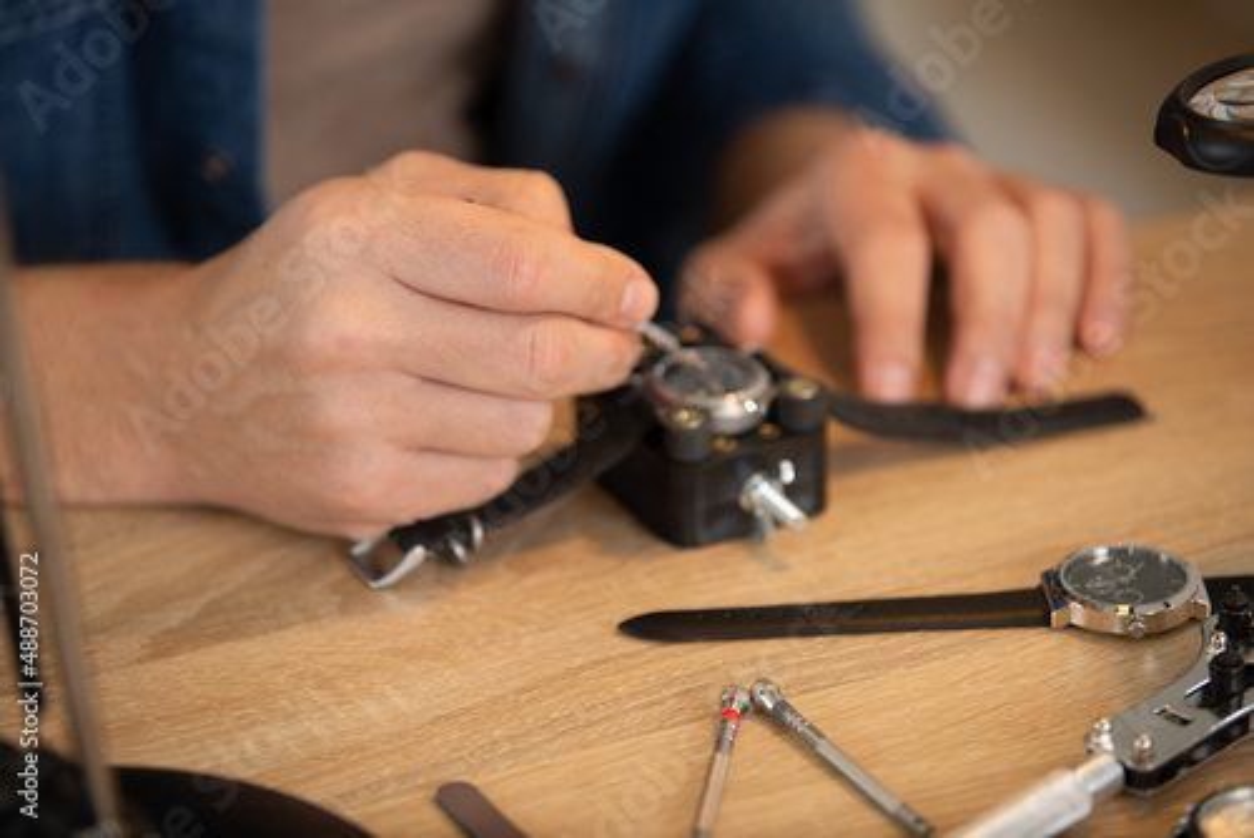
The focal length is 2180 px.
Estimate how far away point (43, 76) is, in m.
0.790
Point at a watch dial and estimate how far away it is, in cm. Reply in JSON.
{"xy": [1124, 575], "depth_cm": 60.5}
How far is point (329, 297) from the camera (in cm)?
61.6
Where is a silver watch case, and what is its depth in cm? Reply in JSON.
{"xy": [1127, 613], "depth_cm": 58.8}
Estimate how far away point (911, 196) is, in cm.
78.5
